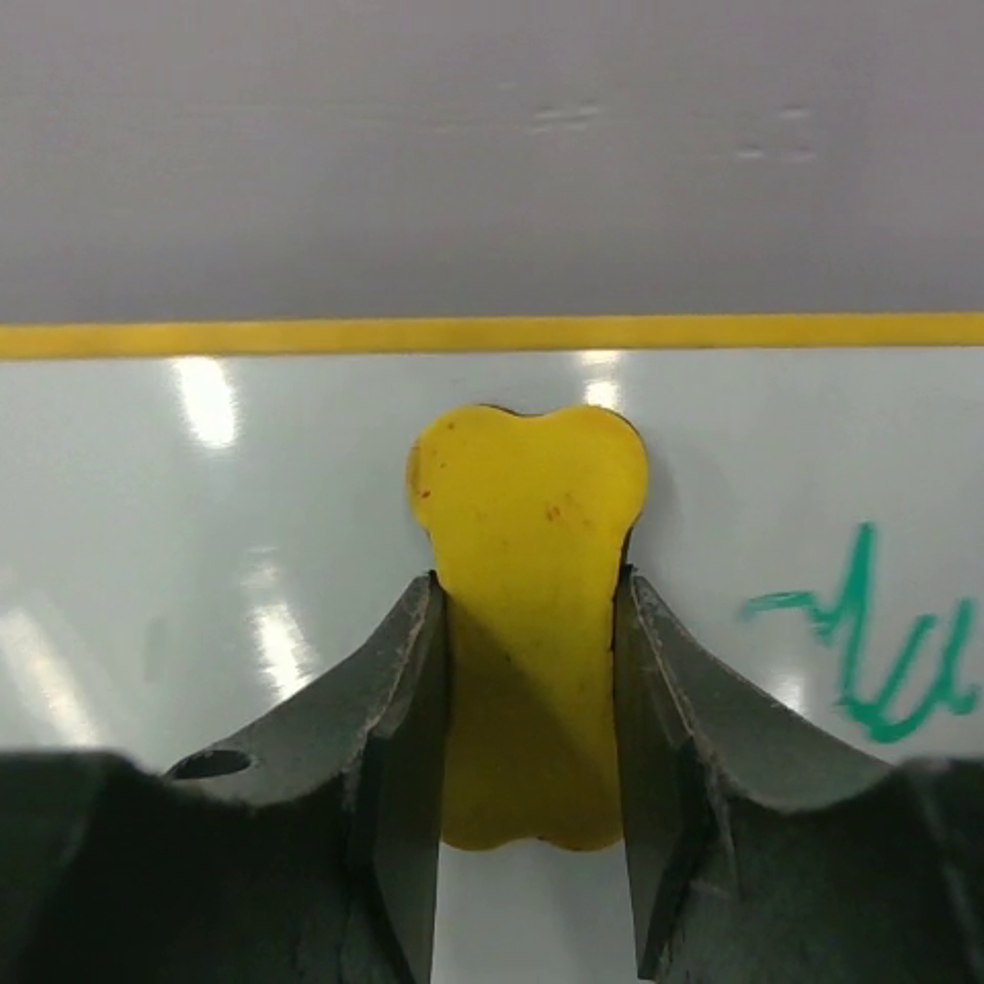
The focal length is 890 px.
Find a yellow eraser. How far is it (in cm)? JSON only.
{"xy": [521, 482], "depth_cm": 13.8}
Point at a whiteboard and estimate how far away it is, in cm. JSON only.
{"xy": [27, 552], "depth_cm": 15.3}
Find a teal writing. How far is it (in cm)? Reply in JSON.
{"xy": [835, 616], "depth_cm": 16.2}
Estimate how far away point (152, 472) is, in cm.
15.3
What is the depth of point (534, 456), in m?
0.14
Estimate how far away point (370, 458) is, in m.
0.15
